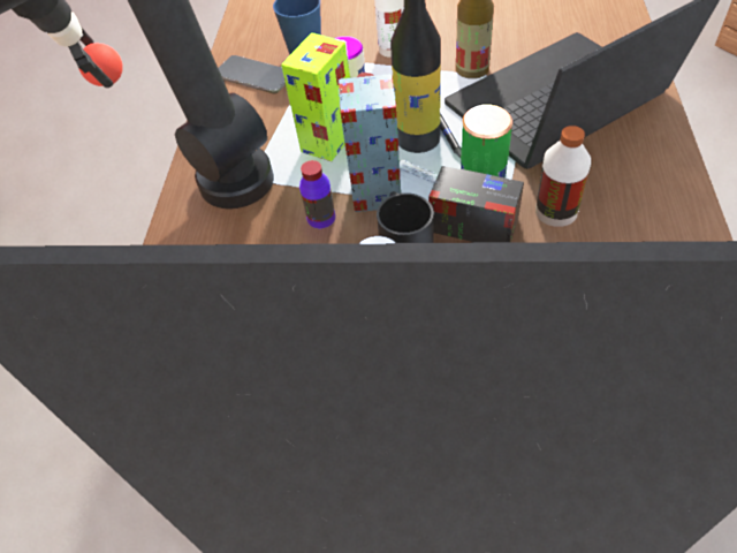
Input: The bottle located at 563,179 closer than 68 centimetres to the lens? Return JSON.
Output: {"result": false}
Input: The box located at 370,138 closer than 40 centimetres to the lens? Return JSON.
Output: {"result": false}
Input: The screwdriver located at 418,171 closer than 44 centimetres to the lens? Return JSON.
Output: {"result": false}
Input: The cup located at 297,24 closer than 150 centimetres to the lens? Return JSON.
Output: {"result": true}
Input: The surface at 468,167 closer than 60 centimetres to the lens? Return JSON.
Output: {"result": false}
